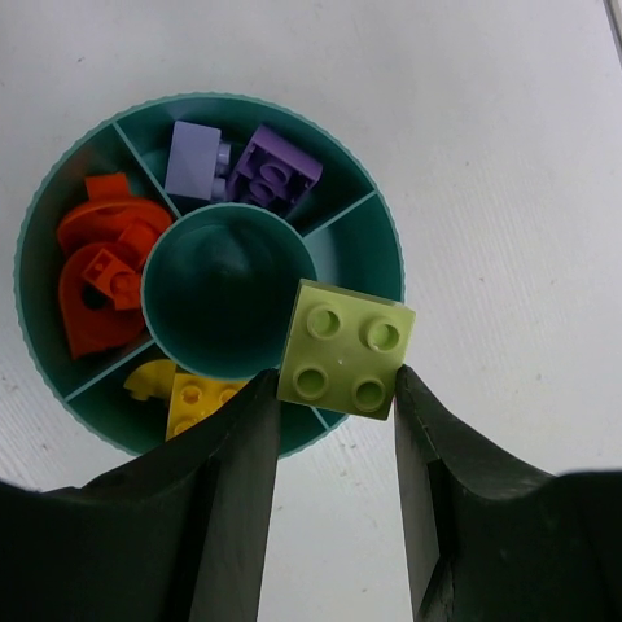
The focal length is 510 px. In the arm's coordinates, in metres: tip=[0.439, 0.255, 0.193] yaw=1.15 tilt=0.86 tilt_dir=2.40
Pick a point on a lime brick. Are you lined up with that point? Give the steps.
Lime brick: pixel (344, 345)
Where the gripper would land, going straight down: (338, 380)
Gap right in the picture ~ -0.002 m
Gap up in the picture ~ 0.011 m
Picture right, in the arm's axes = (cos(yaw), sin(yaw)) = (cos(1.15), sin(1.15)) = (0.408, 0.913)
Picture up, in the arm's axes = (-sin(yaw), cos(yaw)) = (-0.913, 0.408)
Move = gap right * picture right + gap up * picture up = -0.002 * (0.408, 0.913) + 0.011 * (-0.913, 0.408) = (-0.011, 0.003) m
Goal = tip + move = (0.439, 0.255) + (-0.011, 0.003) = (0.428, 0.258) m
Distance to move = sqrt((-0.011)**2 + 0.003**2) = 0.011 m
Lined up (within 0.02 m)? 0.011 < 0.02, so yes
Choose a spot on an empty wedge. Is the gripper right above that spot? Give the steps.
Empty wedge: pixel (360, 253)
Where the gripper would land, going straight down: (338, 380)
Gap right in the picture ~ 0.043 m
Gap up in the picture ~ 0.042 m
Picture right, in the arm's axes = (cos(yaw), sin(yaw)) = (cos(1.15), sin(1.15)) = (0.408, 0.913)
Picture up, in the arm's axes = (-sin(yaw), cos(yaw)) = (-0.913, 0.408)
Move = gap right * picture right + gap up * picture up = 0.043 * (0.408, 0.913) + 0.042 * (-0.913, 0.408) = (-0.021, 0.056) m
Goal = tip + move = (0.439, 0.255) + (-0.021, 0.056) = (0.418, 0.311) m
Distance to move = sqrt((-0.021)**2 + 0.056**2) = 0.060 m
Lined up (within 0.02 m)? 0.060 >= 0.02, so no
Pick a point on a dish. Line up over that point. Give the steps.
Dish: pixel (30, 259)
Where the gripper would land, going straight down: (338, 380)
Gap right in the picture ~ -0.094 m
Gap up in the picture ~ 0.038 m
Picture right, in the arm's axes = (cos(yaw), sin(yaw)) = (cos(1.15), sin(1.15)) = (0.408, 0.913)
Picture up, in the arm's axes = (-sin(yaw), cos(yaw)) = (-0.913, 0.408)
Move = gap right * picture right + gap up * picture up = -0.094 * (0.408, 0.913) + 0.038 * (-0.913, 0.408) = (-0.073, -0.070) m
Goal = tip + move = (0.439, 0.255) + (-0.073, -0.070) = (0.366, 0.185) m
Distance to move = sqrt((-0.073)**2 + (-0.070)**2) = 0.101 m
Lined up to begin with (within 0.02 m)? 0.101 >= 0.02, so no
